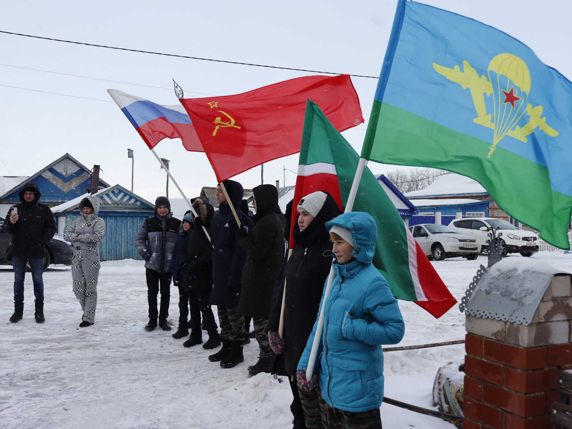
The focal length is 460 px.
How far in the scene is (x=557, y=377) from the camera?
6.20 feet

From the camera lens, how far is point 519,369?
72.3 inches

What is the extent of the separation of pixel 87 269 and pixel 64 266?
37.8 feet

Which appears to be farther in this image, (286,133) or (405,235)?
(286,133)

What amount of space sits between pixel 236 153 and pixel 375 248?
6.26 ft

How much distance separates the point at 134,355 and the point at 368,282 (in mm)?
3882

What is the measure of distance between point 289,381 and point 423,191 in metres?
38.6

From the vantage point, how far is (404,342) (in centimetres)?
554

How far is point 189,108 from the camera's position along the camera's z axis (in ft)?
14.2

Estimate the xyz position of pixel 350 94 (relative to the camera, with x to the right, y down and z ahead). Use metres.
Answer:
(0.65, -1.21, 4.66)

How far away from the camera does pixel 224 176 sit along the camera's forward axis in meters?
4.11

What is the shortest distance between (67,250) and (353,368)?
13763 mm

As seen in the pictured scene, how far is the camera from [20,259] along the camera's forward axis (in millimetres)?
6790

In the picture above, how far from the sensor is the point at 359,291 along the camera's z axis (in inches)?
95.1

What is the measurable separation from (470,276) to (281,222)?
890 cm

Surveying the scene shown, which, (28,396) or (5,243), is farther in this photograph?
(5,243)

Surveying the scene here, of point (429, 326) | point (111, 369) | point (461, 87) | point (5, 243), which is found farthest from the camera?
point (5, 243)

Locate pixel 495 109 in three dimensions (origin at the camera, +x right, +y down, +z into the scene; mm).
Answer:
(1174, -590, 2582)

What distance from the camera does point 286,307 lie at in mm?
3022

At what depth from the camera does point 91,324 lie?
269 inches

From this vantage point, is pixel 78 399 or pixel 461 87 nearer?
pixel 461 87

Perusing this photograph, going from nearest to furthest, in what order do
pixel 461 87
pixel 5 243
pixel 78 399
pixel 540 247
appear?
pixel 461 87
pixel 78 399
pixel 5 243
pixel 540 247

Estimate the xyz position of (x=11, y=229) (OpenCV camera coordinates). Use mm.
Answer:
(-4046, 220, 6774)
